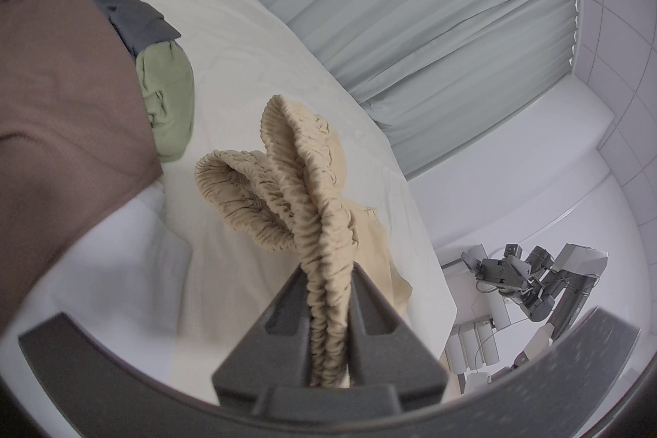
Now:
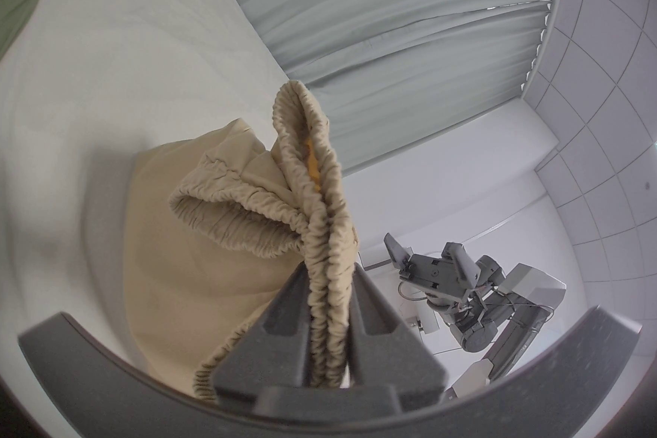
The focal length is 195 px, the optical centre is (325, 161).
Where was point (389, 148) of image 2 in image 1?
[451, 146]
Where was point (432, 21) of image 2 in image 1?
[473, 20]
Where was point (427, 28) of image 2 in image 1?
[470, 28]
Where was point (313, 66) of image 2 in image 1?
[373, 82]
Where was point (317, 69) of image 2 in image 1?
[376, 85]
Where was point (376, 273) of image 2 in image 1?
[448, 272]
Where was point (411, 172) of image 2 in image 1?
[476, 168]
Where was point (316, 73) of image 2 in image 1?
[376, 89]
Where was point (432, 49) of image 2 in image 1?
[478, 45]
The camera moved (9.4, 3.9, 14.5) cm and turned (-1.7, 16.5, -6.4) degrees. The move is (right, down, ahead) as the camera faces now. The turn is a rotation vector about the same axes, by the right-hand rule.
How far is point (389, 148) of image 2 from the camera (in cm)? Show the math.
In image 1: (451, 146)
Lens distortion: too large to triangulate
Depth ≈ 201.7 cm
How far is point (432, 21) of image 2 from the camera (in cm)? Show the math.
In image 1: (473, 20)
Lens distortion: too large to triangulate
Depth ≈ 97.9 cm
